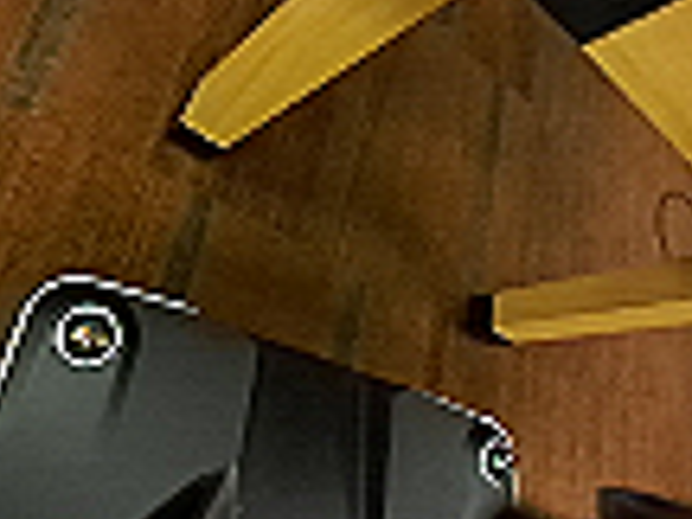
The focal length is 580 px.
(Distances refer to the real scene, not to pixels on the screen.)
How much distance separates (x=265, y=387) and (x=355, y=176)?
577 millimetres

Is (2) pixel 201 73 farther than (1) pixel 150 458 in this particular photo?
Yes

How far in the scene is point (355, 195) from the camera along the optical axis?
3.640 ft

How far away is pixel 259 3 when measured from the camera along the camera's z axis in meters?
1.042

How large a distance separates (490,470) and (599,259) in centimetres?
99.7

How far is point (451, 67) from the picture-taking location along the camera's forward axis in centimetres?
136.8

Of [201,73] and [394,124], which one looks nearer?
[201,73]

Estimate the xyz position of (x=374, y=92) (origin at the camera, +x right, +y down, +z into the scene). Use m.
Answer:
(0.058, -0.343, 1.194)

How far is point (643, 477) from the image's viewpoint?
1.527 m

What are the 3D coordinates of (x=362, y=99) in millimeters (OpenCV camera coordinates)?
(31, -323, 1168)

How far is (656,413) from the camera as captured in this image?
5.326 ft

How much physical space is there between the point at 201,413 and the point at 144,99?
1.773ft

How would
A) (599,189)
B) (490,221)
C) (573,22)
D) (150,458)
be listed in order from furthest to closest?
(599,189)
(490,221)
(150,458)
(573,22)

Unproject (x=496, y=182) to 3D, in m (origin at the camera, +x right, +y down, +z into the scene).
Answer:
(0.354, -0.182, 1.387)

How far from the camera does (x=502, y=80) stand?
1.486 m

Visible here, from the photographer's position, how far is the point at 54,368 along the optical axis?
1.573ft

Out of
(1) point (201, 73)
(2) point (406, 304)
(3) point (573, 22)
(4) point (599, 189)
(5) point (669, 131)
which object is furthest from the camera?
(4) point (599, 189)

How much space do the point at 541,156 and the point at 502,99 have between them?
18.3cm

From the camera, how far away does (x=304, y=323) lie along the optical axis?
3.225 ft

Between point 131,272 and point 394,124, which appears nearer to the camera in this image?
point 131,272

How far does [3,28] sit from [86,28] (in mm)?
112

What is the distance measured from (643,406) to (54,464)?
154.6 centimetres

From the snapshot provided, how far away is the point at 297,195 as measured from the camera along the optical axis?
3.364 ft
